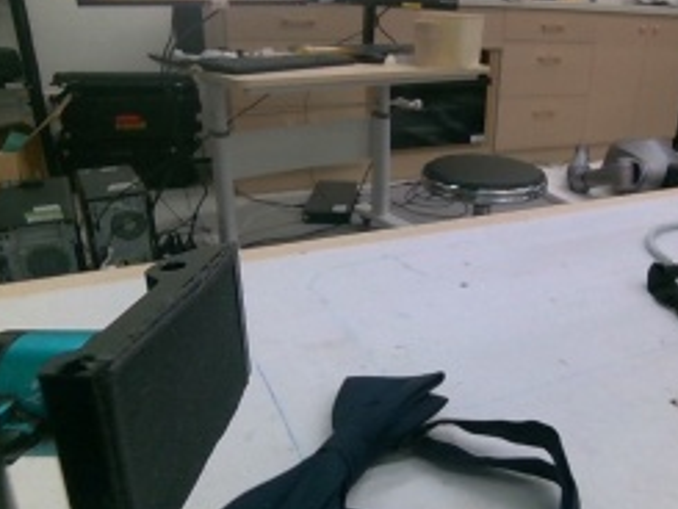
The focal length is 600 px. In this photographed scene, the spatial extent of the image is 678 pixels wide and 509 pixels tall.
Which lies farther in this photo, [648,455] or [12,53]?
[12,53]

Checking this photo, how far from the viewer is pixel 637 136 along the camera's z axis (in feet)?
10.526

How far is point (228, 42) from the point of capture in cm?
244.4

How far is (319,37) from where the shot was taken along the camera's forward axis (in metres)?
2.519

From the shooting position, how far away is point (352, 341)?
0.329 metres

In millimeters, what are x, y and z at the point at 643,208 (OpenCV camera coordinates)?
(281, -42, 520)

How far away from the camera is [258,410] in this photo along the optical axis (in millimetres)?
279

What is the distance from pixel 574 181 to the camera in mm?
2582

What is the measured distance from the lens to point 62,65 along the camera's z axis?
2795mm

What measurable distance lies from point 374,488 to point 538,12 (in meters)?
3.011

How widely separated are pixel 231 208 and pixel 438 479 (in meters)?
1.727

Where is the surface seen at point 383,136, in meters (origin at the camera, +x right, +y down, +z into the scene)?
(0.160, -0.409, 2.087)

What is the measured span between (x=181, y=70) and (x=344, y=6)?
1.141m

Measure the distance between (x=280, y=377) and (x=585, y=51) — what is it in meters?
3.141

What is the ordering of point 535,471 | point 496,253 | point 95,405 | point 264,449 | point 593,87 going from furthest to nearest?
point 593,87 > point 496,253 > point 264,449 > point 535,471 > point 95,405

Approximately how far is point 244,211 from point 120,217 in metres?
0.907

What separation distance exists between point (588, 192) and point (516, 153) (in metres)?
0.626

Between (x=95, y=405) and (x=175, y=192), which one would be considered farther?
(x=175, y=192)

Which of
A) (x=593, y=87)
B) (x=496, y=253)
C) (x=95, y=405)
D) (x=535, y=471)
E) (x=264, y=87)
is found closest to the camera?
(x=95, y=405)

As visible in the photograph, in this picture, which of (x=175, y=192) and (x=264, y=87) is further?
(x=175, y=192)

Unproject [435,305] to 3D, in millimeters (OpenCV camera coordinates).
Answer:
(60, 31, 363)

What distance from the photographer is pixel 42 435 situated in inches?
2.94

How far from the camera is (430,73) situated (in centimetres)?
158.8
